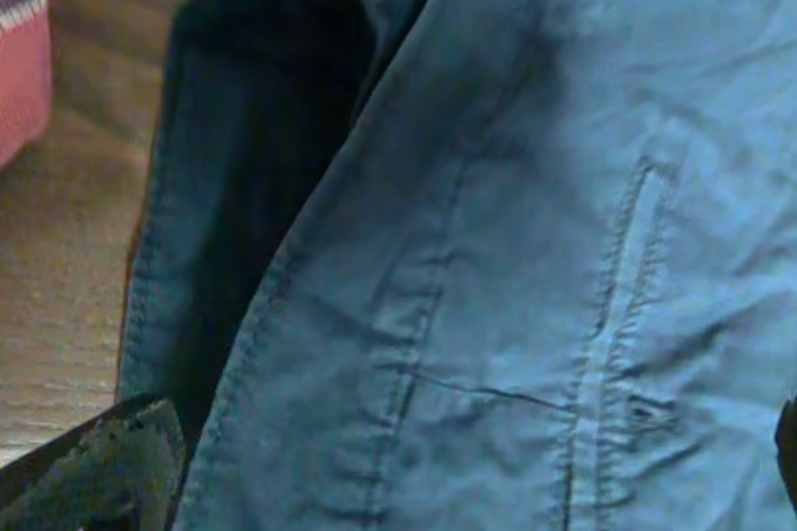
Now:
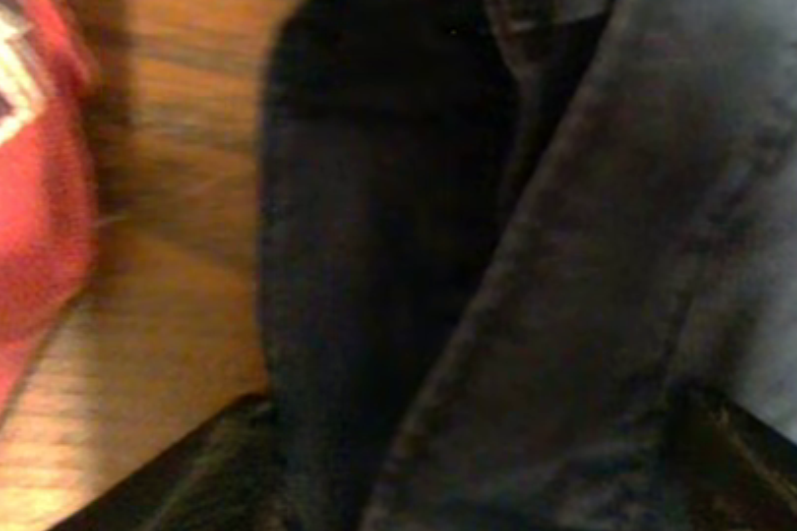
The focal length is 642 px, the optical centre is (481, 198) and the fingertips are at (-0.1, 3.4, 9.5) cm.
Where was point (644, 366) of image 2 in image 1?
[433, 229]
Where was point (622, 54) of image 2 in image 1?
[432, 20]
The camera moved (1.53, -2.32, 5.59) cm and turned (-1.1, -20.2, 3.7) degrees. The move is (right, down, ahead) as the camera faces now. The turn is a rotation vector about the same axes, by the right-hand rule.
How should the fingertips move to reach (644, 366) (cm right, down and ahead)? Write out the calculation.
In image 1: (433, 229)
Lens distortion: small
With the camera's turn undone = (433, 229) rotated by (1.1, 20.2, -3.7) degrees = (666, 213)
Disparity in y = 213 - 366 = -153 px
Pixels from centre = 213 - 198 = 15 px
Depth = (focal length * move down - pixels from centre * move ahead) / disparity = (642 * (-2.32) - 15 * 5.59) / (-153) = (-1489.44 - 83.85) / (-153) = -1573.29 / (-153) = 10.3 cm
Right of the camera = (x - centre x) * depth / focal length = (644 - 481) * 10.3 / 642 = 2.6 cm
Down from the camera = (y - centre y) * depth / focal length = (366 - 198) * 10.3 / 642 = 2.7 cm
From the fingertips = (right, down, depth) - fingertips = (2.6, 2.7, 10.3) - (-0.1, 3.4, 9.5) = (2.7, -0.7, 0.8) cm
Would the fingertips close on that exact spot? maybe
